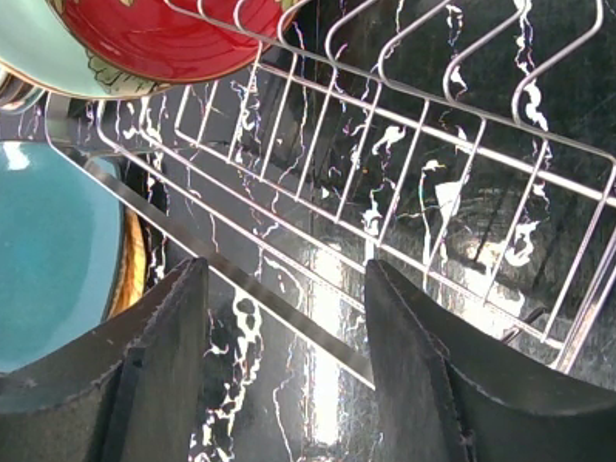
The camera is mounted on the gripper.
### Say whether the spot at (249, 302) is located less than 1000 millimeters from the camera that shot this.
1) No
2) Yes
2) Yes

### Tell me the distance from the camera to the spot at (121, 85).
1) 498 millimeters
2) 340 millimeters
2) 340 millimeters

### Between the spot at (79, 79) and the spot at (500, 3), how far is it?
1) 719 millimeters
2) 224 millimeters
3) 402 millimeters
4) 1287 millimeters
2) 224 millimeters

### How much distance separates the camera from the spot at (255, 390)?
1) 688 millimeters
2) 399 millimeters
3) 1187 millimeters
4) 2049 millimeters
2) 399 millimeters

